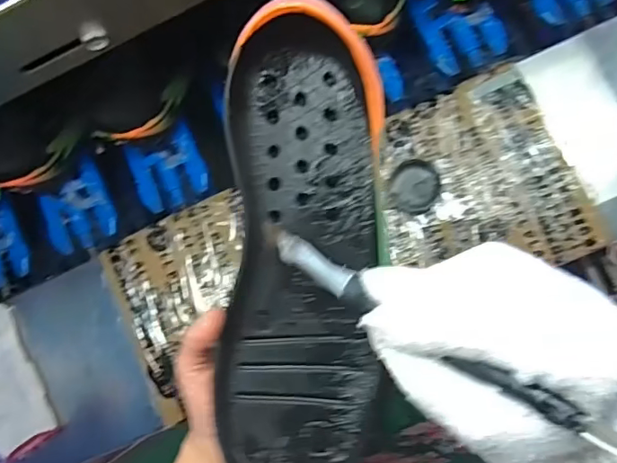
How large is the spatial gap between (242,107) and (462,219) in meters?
0.41

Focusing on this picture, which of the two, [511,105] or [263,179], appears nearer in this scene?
[263,179]

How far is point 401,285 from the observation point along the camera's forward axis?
0.24m

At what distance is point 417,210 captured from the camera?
2.059ft

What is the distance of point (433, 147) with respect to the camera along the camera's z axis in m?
0.64

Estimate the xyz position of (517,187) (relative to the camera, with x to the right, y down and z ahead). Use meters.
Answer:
(0.245, -0.051, 0.622)

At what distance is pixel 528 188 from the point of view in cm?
62.0

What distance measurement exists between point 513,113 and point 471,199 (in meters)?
0.11

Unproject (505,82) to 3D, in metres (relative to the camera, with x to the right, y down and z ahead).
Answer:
(0.233, -0.176, 0.634)

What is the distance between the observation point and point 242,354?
30.0 centimetres

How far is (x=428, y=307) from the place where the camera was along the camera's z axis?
0.23 metres

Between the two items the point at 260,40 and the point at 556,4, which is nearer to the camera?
the point at 260,40

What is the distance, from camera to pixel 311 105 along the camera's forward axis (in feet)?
0.94

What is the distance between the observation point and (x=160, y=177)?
2.365ft

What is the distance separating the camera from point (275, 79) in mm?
285

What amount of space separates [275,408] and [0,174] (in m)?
0.50

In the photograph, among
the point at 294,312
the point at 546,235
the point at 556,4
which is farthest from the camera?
the point at 556,4

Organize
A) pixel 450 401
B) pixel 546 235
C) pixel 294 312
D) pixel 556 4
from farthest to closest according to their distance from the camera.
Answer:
pixel 556 4 → pixel 546 235 → pixel 294 312 → pixel 450 401

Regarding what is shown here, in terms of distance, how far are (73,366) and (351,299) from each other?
0.67 metres

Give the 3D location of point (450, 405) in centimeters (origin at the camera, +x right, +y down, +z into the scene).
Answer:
(6.1, 7.6, 22.6)

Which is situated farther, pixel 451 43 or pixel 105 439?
pixel 105 439

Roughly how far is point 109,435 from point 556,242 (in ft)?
2.36

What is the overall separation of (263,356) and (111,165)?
70.1 cm
